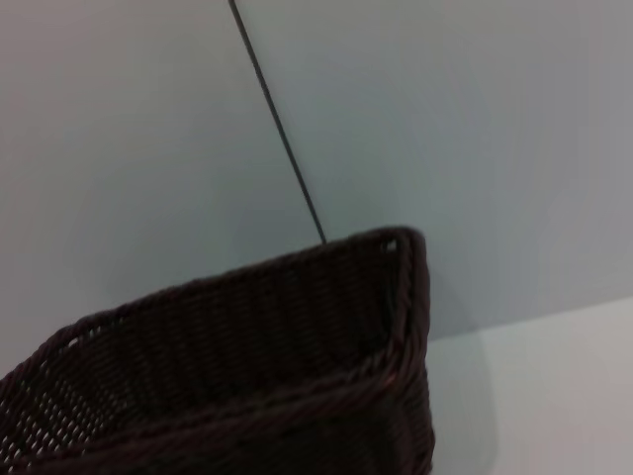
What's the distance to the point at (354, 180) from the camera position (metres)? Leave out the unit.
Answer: 0.430
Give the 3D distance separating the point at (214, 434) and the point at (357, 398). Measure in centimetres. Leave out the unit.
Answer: 6.7
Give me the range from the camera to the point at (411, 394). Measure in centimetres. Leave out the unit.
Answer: 28.8
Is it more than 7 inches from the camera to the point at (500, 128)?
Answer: Yes
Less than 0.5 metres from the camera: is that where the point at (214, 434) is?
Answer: Yes
